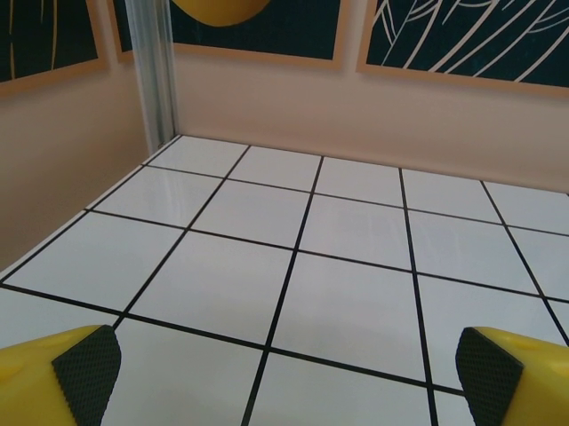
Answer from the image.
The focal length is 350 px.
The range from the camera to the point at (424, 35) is 16 inches.
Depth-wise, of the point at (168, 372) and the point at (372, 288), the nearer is the point at (168, 372).
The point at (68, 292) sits 10 inches from the camera.
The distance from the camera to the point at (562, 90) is 16 inches.
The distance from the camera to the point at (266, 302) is 10 inches.
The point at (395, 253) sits 12 inches from the camera.
